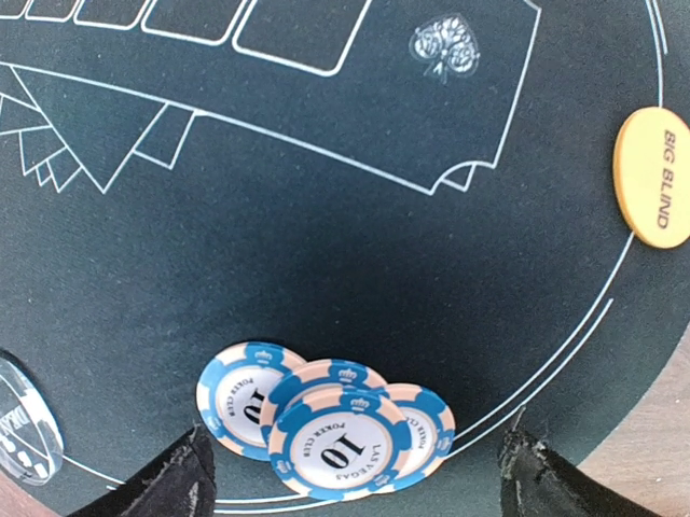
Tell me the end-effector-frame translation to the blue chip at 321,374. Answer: Left: 0.9 centimeters, up: 2.1 centimeters, forward: 1.0 centimeters.
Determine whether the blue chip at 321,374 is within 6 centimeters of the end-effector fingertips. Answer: Yes.
